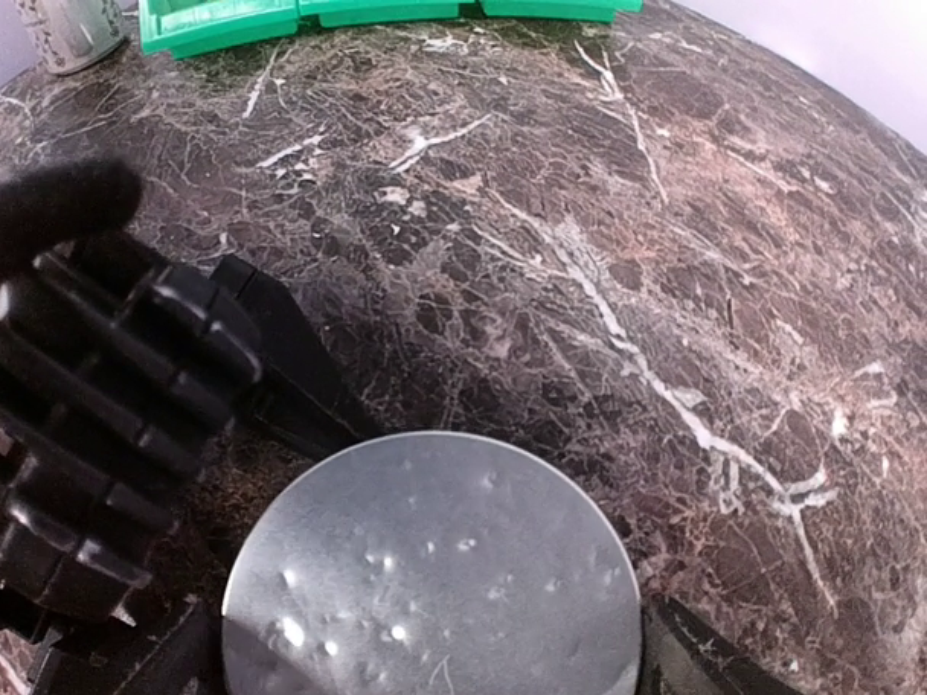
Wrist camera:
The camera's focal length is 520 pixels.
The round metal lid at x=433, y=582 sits 12 mm from the gripper's fingertips.
